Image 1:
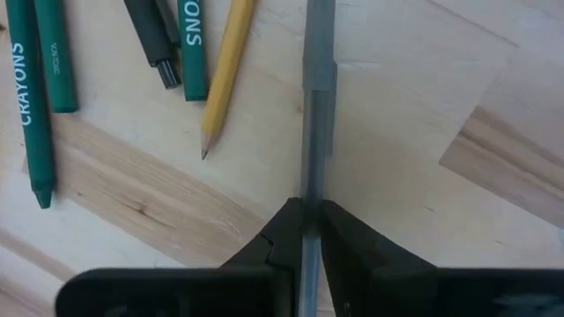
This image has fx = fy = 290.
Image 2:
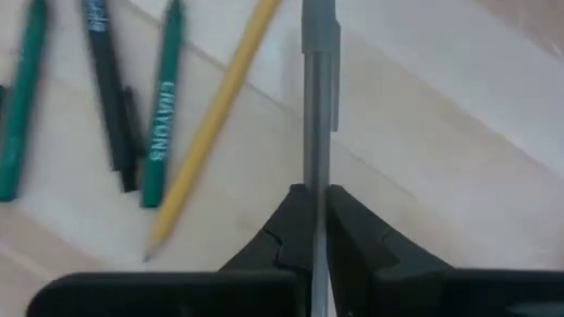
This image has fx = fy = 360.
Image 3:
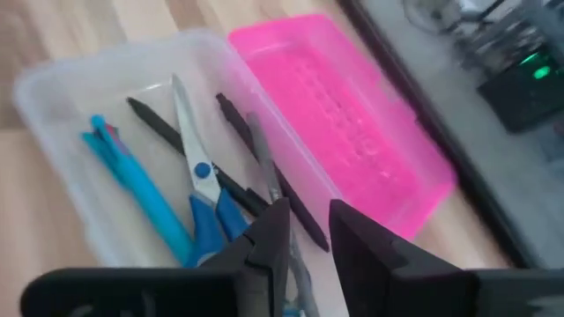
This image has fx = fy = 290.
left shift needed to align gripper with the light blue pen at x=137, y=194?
Yes
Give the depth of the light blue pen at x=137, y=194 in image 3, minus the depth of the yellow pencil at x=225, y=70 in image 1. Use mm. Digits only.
72
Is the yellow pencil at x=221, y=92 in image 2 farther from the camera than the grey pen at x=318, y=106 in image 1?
Yes
